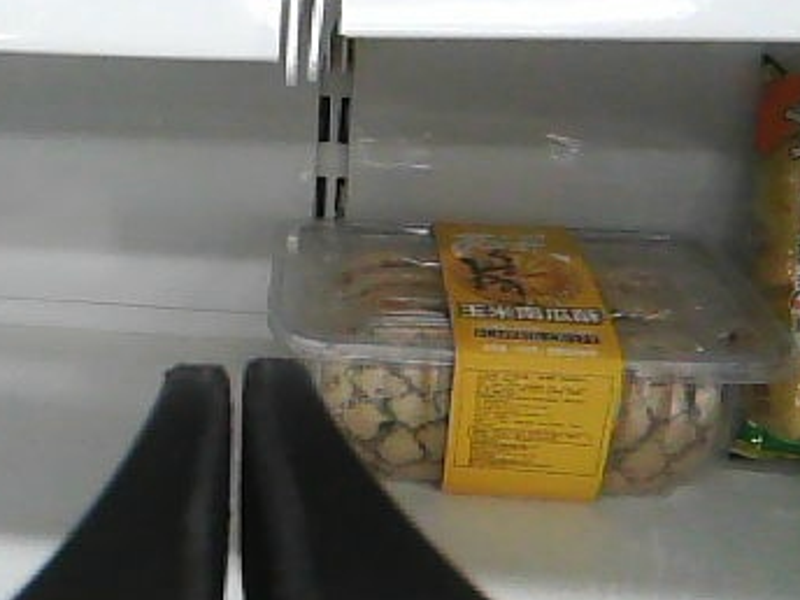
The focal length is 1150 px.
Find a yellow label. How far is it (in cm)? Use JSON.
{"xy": [538, 373], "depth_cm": 51.4}
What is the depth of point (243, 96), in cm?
66.1
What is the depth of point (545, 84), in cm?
63.8
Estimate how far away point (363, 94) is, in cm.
65.3
